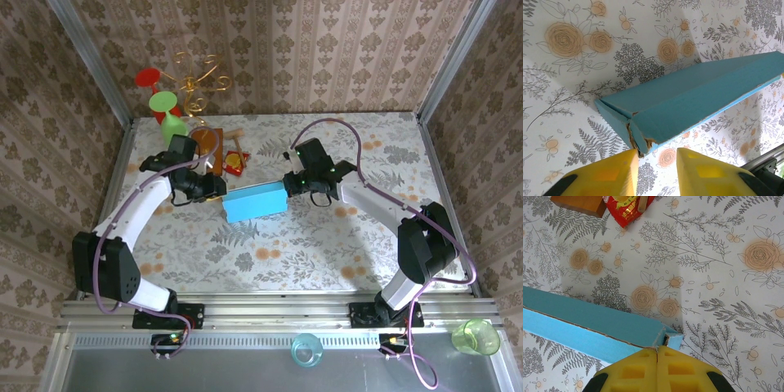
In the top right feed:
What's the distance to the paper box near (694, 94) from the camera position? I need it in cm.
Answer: 13.9
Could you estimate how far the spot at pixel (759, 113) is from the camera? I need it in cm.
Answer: 44.5
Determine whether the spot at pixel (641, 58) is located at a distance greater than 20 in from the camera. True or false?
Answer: False.
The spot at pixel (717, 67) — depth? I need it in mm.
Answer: 207
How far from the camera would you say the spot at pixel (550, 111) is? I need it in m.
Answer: 0.193
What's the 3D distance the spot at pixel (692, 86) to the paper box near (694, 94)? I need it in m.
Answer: 0.014
